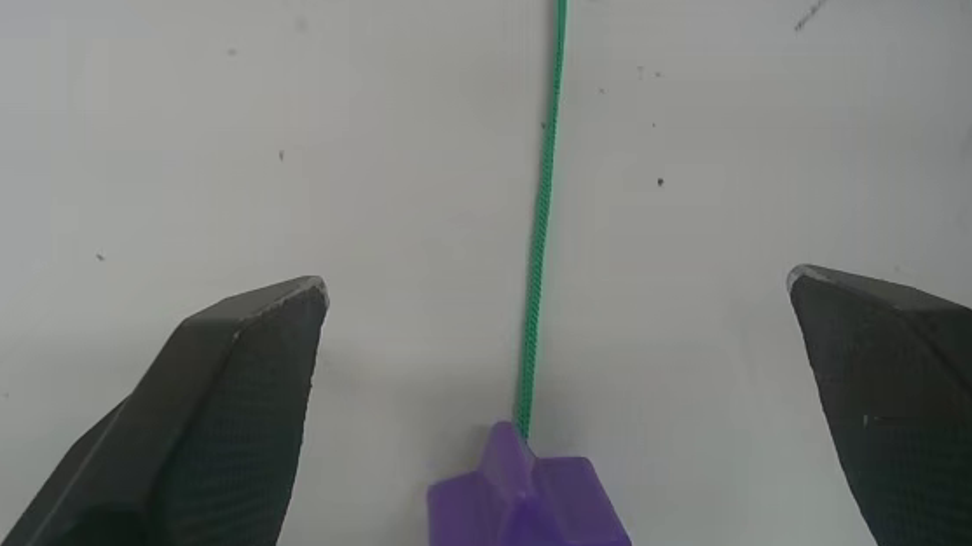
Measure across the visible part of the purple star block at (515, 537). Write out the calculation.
Actual size ~ 3.4 cm
Edges: (430, 537), (627, 537)
Apparent size = 627 - 430 = 197 px
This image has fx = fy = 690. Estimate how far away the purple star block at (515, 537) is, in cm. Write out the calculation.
Depth = focal length * actual size / apparent size = 690 * 3.4 / 197 = 11.9 cm
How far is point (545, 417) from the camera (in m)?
0.143
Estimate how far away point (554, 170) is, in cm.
15.7
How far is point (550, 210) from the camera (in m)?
0.155
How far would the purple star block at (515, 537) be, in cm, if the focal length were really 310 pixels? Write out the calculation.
Depth = focal length * actual size / apparent size = 310 * 3.4 / 197 = 5.4 cm
